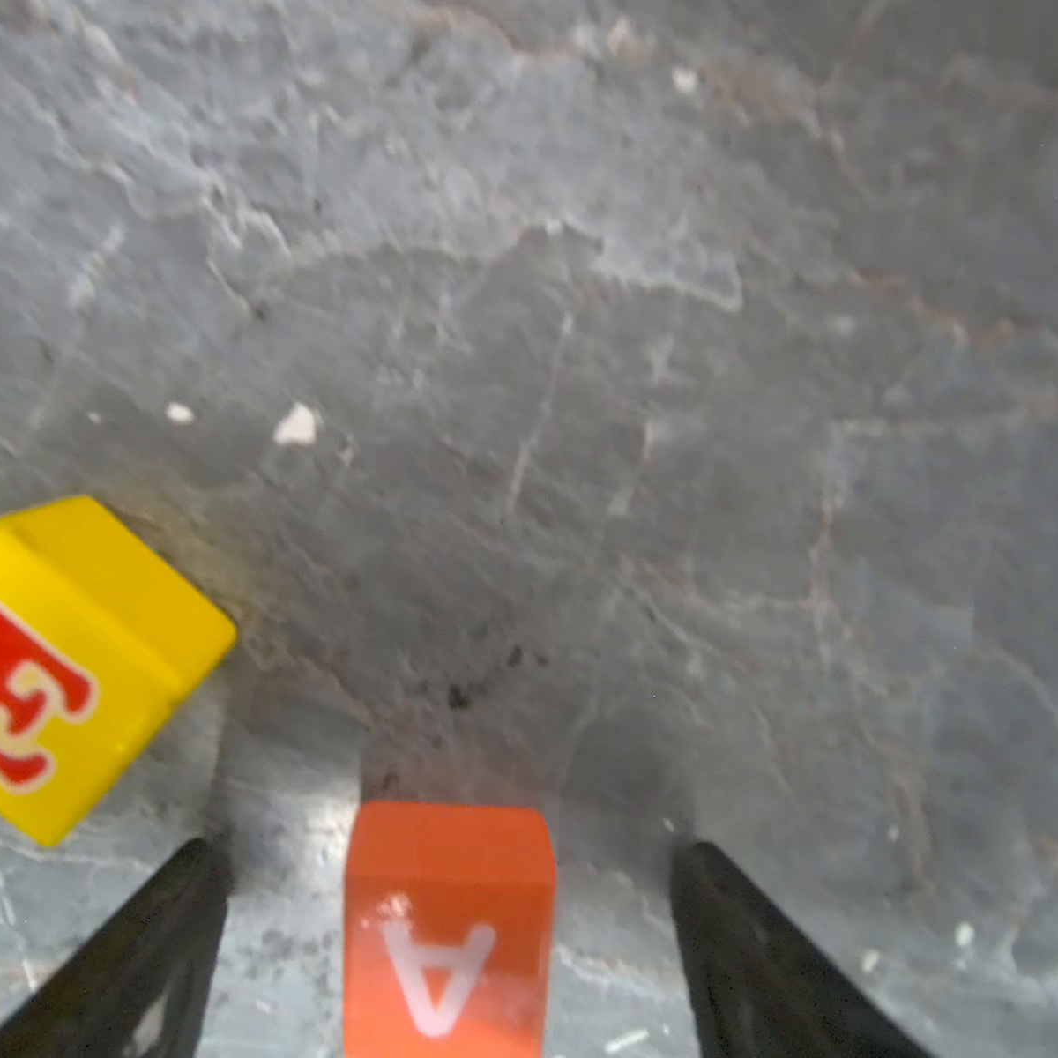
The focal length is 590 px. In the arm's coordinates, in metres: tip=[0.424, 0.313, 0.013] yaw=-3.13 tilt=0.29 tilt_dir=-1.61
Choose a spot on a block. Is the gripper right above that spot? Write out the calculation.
Block: at (449, 944)
Going straight down, the gripper lands at: (461, 866)
Gap right in the image: about -0.002 m
Gap up in the image: about 0.004 m
Image right, in the arm's axes = (cos(yaw), sin(yaw)) = (cos(-3.13), sin(-3.13)) = (-1.000, -0.012)
Image up, in the arm's axes = (-sin(yaw), cos(yaw)) = (0.012, -1.000)
Move = gap right * image right + gap up * image up = -0.002 * (-1.000, -0.012) + 0.004 * (0.012, -1.000) = (0.002, -0.004) m
Goal = tip + move = (0.424, 0.313) + (0.002, -0.004) = (0.426, 0.309) m
Length of the move = sqrt(0.002^2 + (-0.004)^2) = 0.004 m
Lined up (within 0.02 m)? 0.004 < 0.02, so yes
